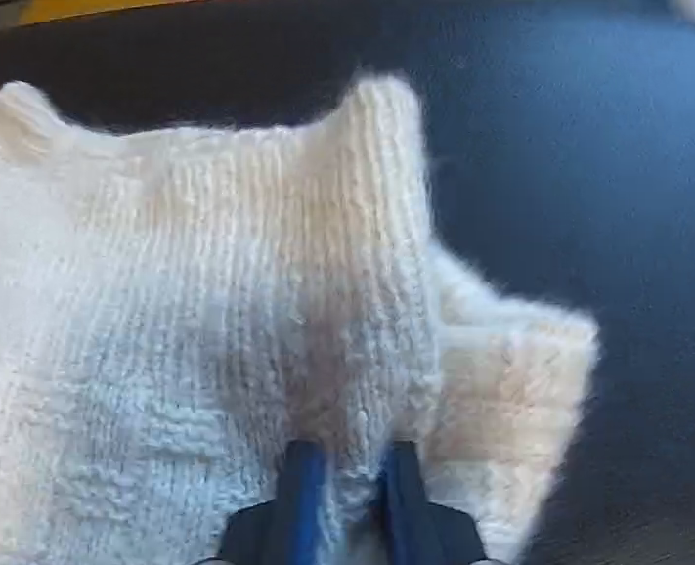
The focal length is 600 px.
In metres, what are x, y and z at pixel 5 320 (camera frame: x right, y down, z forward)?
(-0.090, 0.009, 0.139)

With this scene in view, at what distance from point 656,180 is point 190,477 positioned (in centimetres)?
16.1

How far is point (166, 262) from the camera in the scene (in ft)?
0.477

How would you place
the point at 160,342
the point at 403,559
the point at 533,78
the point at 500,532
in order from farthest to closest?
the point at 533,78, the point at 160,342, the point at 500,532, the point at 403,559

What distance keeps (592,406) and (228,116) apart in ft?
0.501

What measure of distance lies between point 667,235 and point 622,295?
2.8 centimetres

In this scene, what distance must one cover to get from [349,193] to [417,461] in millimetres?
62

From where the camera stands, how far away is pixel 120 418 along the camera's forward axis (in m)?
0.121

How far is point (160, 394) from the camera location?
125mm

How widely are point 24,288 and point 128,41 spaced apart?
14.7cm

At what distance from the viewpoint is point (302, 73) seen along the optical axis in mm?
215

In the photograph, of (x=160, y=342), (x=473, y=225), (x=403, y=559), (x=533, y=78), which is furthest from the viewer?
(x=533, y=78)

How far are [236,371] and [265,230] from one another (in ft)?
0.121

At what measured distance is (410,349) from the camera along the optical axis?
116mm

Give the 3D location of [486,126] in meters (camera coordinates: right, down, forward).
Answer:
(0.046, -0.052, 0.192)

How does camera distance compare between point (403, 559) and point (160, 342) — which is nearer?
point (403, 559)

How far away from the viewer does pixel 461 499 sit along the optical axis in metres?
0.108

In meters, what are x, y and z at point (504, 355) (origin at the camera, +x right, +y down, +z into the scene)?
(0.032, 0.015, 0.121)

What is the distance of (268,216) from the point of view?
0.147m

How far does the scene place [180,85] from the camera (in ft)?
0.722

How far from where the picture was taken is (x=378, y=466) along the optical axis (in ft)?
0.355

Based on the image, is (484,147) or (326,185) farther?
(484,147)

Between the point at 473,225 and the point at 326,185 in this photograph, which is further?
the point at 473,225
